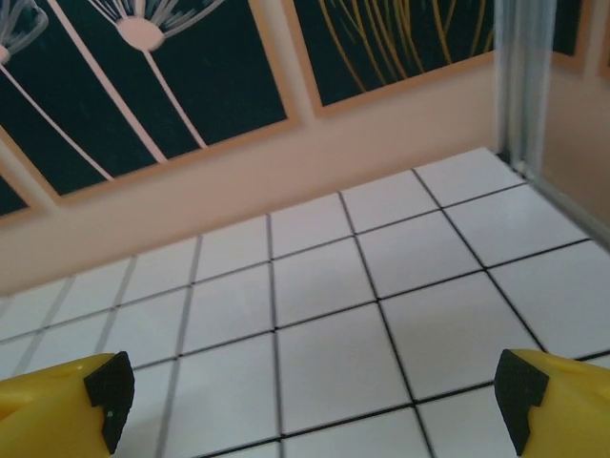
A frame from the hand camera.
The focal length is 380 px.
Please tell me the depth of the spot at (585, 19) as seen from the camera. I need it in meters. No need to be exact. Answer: Its depth is about 0.35m.
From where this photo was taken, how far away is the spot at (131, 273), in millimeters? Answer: Looks like 499mm.
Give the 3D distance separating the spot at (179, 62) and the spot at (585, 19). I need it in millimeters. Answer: It comes to 400mm.
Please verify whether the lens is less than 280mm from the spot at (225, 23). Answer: No.
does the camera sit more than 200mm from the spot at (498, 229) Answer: Yes.
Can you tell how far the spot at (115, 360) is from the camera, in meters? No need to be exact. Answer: Roughly 0.09m from the viewpoint.
